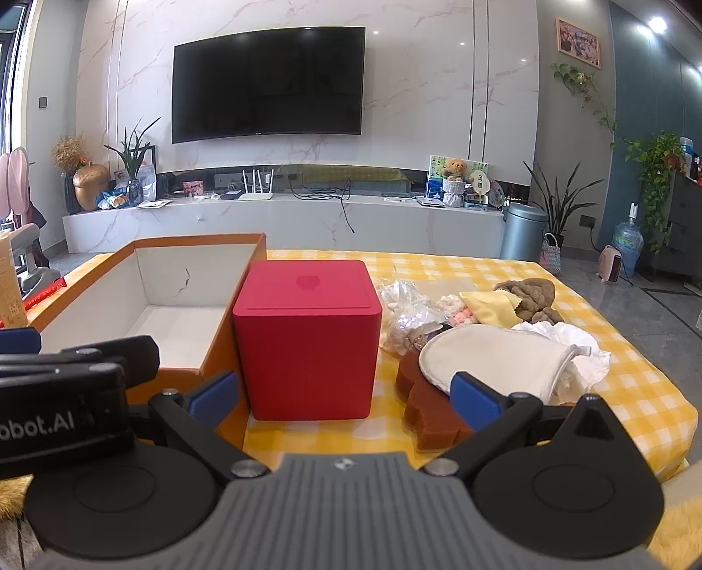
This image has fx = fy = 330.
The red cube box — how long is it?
0.155 m.
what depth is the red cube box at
0.250 m.
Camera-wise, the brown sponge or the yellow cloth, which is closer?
The brown sponge.
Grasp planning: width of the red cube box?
0.110 m.
